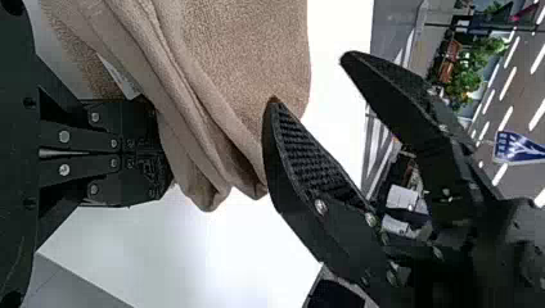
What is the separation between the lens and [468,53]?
10398 mm

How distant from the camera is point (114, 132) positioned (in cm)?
16.9

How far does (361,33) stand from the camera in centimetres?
53.1

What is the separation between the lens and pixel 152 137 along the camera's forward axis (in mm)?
192

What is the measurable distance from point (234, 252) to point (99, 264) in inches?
7.13

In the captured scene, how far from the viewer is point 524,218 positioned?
139 millimetres

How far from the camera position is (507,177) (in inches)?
244.77

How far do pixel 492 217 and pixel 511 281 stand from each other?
31 millimetres

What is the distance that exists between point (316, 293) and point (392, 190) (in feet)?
15.920

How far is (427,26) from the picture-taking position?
6619 mm

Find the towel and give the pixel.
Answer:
[238,58]

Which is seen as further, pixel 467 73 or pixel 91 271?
pixel 467 73

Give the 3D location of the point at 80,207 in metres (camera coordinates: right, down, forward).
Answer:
(-0.123, 0.035, 0.177)

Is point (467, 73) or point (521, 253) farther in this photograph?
point (467, 73)

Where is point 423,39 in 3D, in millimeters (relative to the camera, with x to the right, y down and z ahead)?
(3651, -2757, 6678)

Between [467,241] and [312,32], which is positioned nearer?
[467,241]

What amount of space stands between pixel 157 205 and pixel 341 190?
0.153 metres

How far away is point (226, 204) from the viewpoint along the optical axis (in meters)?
0.311
